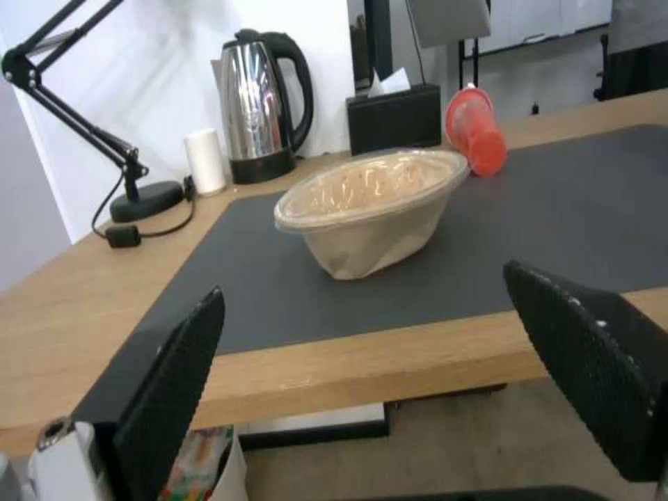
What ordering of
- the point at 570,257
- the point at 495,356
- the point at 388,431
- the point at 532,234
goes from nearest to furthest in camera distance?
the point at 495,356 → the point at 570,257 → the point at 532,234 → the point at 388,431

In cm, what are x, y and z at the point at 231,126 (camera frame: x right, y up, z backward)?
(-21.7, 21.4, -73.0)

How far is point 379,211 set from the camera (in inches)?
11.51

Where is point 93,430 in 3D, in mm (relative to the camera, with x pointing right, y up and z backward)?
(-45, -24, -64)

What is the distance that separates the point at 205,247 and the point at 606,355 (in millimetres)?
494

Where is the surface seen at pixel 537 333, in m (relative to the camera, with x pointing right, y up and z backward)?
(0.064, -0.017, -0.106)

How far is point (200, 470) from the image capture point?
3.201 ft

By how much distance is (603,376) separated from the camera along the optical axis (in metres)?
0.079

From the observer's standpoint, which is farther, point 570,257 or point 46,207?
point 46,207

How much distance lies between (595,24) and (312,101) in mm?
2745

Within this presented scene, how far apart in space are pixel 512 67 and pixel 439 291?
3.007 m

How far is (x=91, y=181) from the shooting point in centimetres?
91.4

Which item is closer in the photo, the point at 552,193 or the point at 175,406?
the point at 175,406

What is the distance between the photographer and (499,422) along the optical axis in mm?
1330

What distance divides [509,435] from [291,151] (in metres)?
1.134

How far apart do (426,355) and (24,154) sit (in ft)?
3.540

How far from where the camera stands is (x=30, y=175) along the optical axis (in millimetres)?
881

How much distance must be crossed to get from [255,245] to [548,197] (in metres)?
0.392

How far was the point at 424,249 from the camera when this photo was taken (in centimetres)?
38.9

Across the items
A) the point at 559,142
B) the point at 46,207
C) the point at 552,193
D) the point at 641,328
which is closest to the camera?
the point at 641,328

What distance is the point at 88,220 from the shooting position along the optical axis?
949mm

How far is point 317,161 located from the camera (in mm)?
833

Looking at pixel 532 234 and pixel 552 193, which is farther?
pixel 552 193
